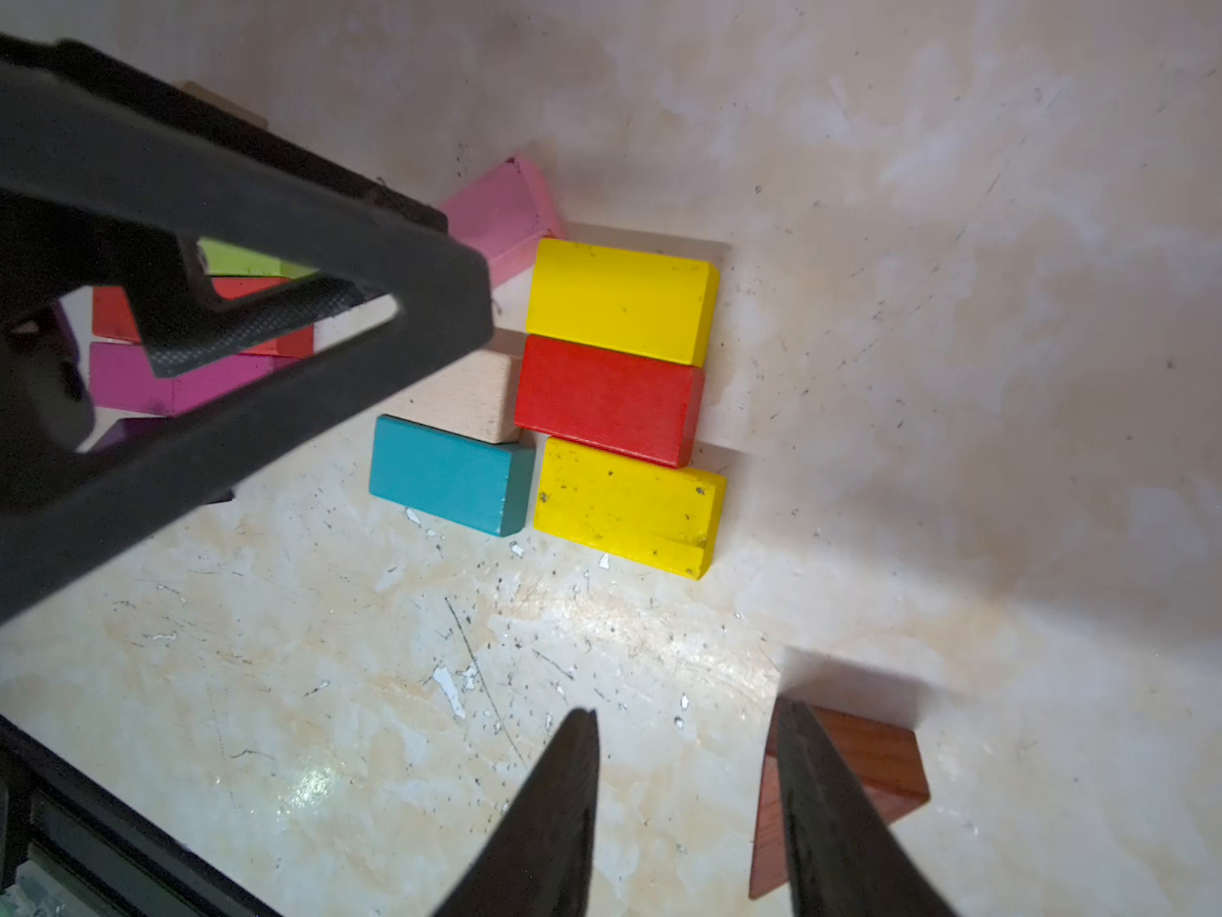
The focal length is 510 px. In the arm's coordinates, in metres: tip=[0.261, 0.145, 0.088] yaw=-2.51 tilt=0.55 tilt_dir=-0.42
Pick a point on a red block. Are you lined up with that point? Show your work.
Red block: at (619, 403)
Where the gripper would land: (758, 605)
Gap right in the image: about -0.043 m
Gap up in the image: about 0.063 m
Image right, in the arm's axes = (cos(yaw), sin(yaw)) = (cos(-2.51), sin(-2.51)) = (-0.807, -0.590)
Image up, in the arm's axes = (-sin(yaw), cos(yaw)) = (0.590, -0.807)
Move = gap right * image right + gap up * image up = -0.043 * (-0.807, -0.590) + 0.063 * (0.590, -0.807) = (0.072, -0.025) m
Target = tip + move = (0.261, 0.145) + (0.072, -0.025) = (0.333, 0.120) m
Distance to move = sqrt(0.072^2 + (-0.025)^2) = 0.076 m
Lined up (within 0.02 m)? 0.076 >= 0.02, so no
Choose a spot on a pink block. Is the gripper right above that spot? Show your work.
Pink block: at (502, 212)
Where the gripper would land: (758, 605)
Gap right in the image: about -0.087 m
Gap up in the image: about 0.125 m
Image right, in the arm's axes = (cos(yaw), sin(yaw)) = (cos(-2.51), sin(-2.51)) = (-0.807, -0.590)
Image up, in the arm's axes = (-sin(yaw), cos(yaw)) = (0.590, -0.807)
Move = gap right * image right + gap up * image up = -0.087 * (-0.807, -0.590) + 0.125 * (0.590, -0.807) = (0.144, -0.050) m
Target = tip + move = (0.261, 0.145) + (0.144, -0.050) = (0.405, 0.095) m
Distance to move = sqrt(0.144^2 + (-0.050)^2) = 0.152 m
Lined up (within 0.02 m)? 0.152 >= 0.02, so no
